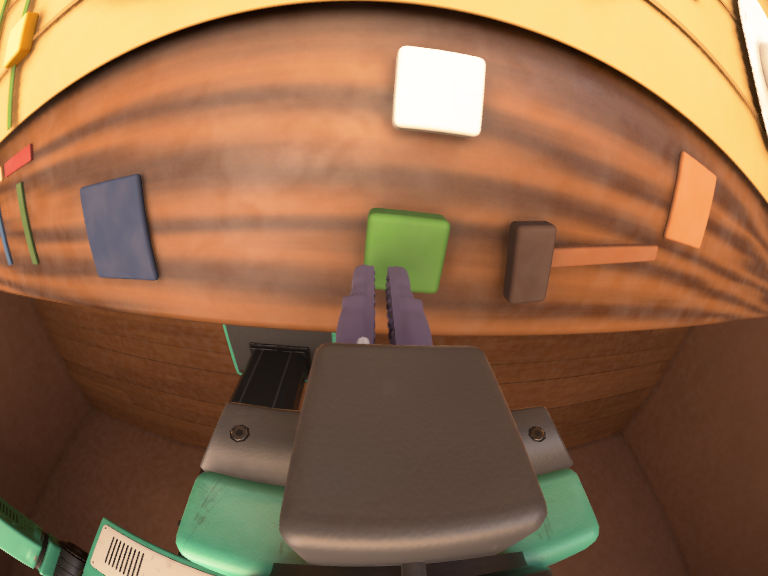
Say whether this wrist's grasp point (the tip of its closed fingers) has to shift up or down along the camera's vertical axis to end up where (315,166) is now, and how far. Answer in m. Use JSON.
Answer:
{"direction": "up", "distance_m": 0.078}

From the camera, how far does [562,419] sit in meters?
1.61

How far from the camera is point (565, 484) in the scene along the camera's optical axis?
42 millimetres

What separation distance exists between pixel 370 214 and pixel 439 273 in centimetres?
6.2

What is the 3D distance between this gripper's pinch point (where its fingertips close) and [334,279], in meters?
0.07

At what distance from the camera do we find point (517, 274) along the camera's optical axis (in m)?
0.20

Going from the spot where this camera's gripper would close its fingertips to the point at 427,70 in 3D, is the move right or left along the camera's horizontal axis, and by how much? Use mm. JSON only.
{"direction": "right", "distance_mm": 28}

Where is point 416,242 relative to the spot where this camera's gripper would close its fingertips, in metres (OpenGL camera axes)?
(0.023, 0.024, -0.018)

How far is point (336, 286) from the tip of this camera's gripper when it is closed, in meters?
0.07

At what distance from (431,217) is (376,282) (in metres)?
0.06

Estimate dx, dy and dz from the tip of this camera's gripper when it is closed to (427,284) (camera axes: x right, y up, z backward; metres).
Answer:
(0.033, -0.003, -0.033)

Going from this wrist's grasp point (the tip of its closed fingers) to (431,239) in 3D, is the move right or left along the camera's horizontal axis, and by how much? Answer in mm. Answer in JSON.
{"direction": "right", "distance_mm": 33}

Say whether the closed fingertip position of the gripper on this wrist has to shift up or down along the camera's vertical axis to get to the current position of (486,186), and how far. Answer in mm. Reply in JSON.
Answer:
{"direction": "up", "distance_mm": 68}

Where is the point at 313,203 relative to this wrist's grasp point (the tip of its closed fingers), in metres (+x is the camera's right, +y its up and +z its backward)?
(-0.048, 0.055, -0.027)

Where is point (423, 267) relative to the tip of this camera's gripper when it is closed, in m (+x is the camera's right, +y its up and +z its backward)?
(0.029, 0.009, -0.026)

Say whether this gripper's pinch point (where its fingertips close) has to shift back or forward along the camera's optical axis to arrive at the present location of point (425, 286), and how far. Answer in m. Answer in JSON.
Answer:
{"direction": "forward", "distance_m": 0.033}

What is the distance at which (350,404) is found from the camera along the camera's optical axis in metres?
0.04

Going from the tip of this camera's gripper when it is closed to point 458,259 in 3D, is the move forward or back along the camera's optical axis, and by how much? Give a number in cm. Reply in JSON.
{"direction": "forward", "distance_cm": 5.0}

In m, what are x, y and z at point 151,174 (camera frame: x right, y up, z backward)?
(-0.193, 0.094, -0.173)

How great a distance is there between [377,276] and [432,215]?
0.184ft
